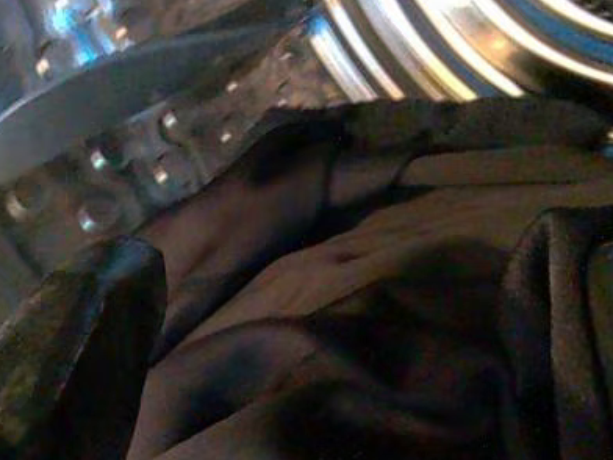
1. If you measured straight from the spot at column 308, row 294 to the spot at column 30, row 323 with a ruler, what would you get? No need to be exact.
Roughly 13 cm.
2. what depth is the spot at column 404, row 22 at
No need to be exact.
Roughly 49 cm.
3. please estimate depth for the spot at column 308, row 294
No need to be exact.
Roughly 19 cm.
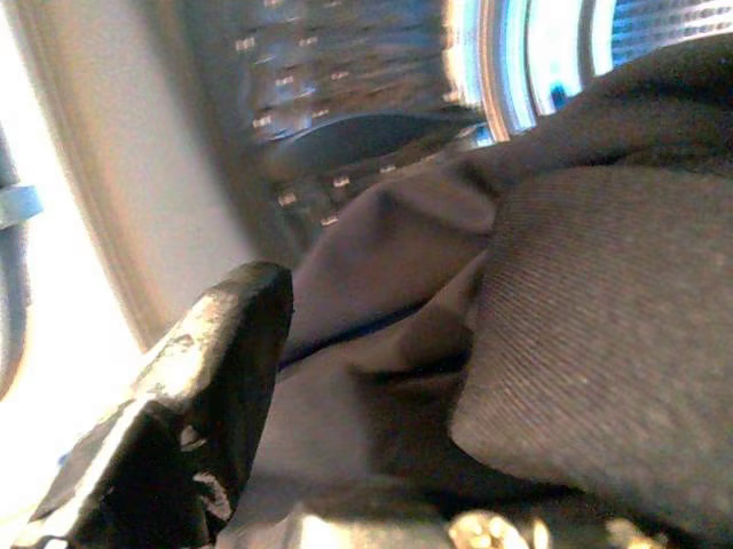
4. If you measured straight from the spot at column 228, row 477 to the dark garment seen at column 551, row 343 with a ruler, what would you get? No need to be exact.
Roughly 5 cm.
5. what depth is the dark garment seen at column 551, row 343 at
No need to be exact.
Roughly 6 cm.
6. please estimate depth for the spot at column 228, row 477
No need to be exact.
Roughly 7 cm.
